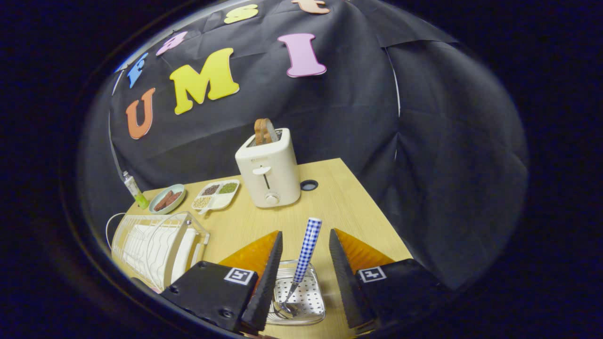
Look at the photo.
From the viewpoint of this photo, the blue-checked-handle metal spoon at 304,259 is 4.7in away.
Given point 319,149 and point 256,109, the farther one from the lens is point 319,149.
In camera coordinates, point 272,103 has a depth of 20.1in.
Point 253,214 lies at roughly 13.8in from the camera.
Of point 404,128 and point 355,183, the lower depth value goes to point 355,183.
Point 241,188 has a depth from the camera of 18.7in.
